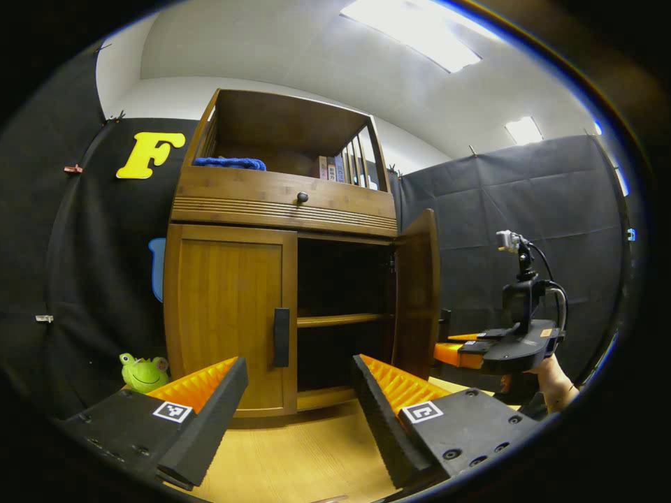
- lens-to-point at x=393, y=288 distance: 60.9 cm.
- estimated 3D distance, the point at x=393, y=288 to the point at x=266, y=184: 45.3 cm.
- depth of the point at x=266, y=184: 47.3 cm.
